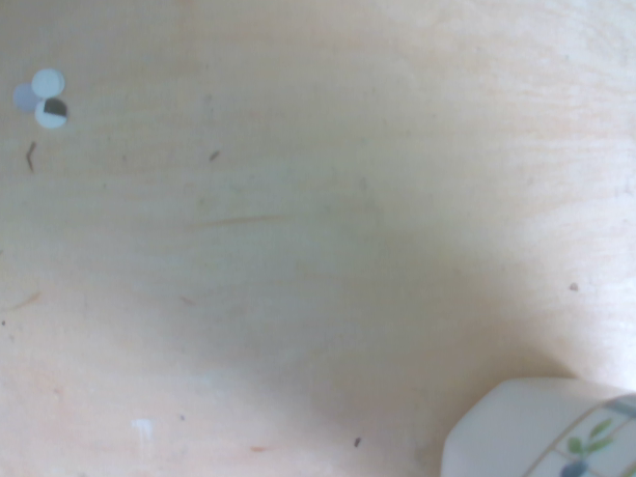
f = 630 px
**At what distance from the camera does pixel [27, 302] appear?**
17.6 cm

**pixel [423, 155] further than 30 cm from cam**
no

**Depth estimate for pixel [137, 277], please.**
17.4 cm

**What's the range from the camera to pixel [487, 55]?**
16.8 cm

**I'd like the distance from the camera to pixel [70, 41].**
17.0 cm

**What depth would a depth sensor at the camera report for pixel [544, 76]?**
16.8 cm

**Compute the norm of the vector from pixel [70, 41] to pixel [137, 277].**
6.6 cm

